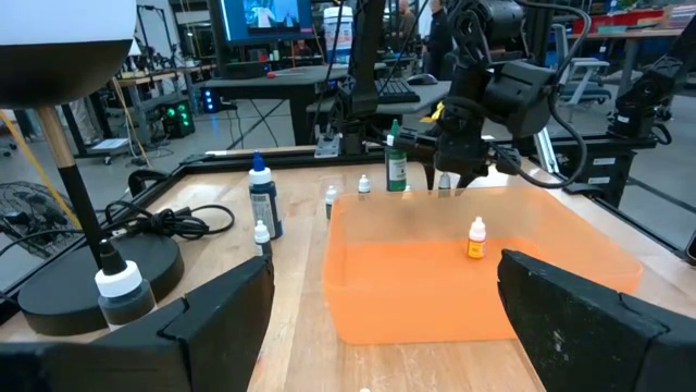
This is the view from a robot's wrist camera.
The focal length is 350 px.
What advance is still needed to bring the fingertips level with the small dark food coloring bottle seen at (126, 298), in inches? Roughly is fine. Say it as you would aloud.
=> four inches
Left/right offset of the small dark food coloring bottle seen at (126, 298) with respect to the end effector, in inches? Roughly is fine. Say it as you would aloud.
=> left by seven inches
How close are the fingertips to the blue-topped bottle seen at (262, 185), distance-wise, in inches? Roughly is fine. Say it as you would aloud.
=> fourteen inches
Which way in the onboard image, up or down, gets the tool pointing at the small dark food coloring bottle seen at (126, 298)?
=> down
